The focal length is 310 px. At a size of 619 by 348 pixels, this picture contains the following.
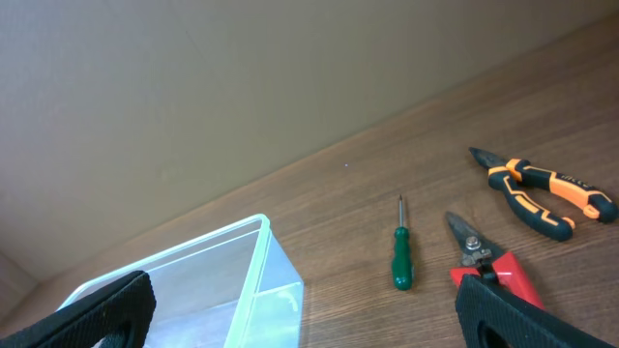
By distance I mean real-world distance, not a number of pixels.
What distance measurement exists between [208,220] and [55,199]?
1.403 ft

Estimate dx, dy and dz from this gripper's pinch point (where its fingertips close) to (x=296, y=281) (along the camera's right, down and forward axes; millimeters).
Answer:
(-11, 83, 245)

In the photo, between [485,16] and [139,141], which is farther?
[139,141]

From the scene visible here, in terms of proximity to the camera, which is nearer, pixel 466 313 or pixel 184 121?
pixel 466 313

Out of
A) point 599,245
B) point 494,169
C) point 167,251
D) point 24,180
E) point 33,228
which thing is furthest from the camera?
point 33,228

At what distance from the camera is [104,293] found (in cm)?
7.4

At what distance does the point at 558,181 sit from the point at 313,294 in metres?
0.26

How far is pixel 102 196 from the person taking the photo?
29.23 inches

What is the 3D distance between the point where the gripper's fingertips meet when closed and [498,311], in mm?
51

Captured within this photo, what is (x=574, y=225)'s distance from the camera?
9.40 inches

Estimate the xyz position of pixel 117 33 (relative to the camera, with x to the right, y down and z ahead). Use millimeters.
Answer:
(-334, -247, 549)

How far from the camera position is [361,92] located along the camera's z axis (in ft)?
1.90

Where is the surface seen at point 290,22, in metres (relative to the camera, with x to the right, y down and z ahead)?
(-0.027, -0.252, 0.524)

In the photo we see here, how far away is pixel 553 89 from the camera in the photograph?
412 millimetres

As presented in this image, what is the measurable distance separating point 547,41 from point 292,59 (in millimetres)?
428

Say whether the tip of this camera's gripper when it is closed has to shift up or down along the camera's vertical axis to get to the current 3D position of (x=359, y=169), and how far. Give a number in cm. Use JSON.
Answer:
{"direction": "up", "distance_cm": 4.0}

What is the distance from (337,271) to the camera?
0.35m

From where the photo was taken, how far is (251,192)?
2.100ft

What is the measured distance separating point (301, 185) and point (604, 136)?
39.9 cm

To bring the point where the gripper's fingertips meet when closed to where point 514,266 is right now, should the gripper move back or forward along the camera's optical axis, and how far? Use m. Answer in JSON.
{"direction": "forward", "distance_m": 0.141}

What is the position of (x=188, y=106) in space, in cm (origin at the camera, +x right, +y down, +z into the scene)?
(-23.2, -13.0, 61.3)

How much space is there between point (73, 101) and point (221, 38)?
1.114ft

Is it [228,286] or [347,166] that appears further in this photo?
[347,166]

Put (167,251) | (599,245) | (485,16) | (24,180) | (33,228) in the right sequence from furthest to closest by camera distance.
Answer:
(33,228) > (24,180) > (485,16) > (167,251) > (599,245)

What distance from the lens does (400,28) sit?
519 mm

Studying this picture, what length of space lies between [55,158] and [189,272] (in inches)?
21.65

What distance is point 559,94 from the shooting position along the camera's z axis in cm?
39.9
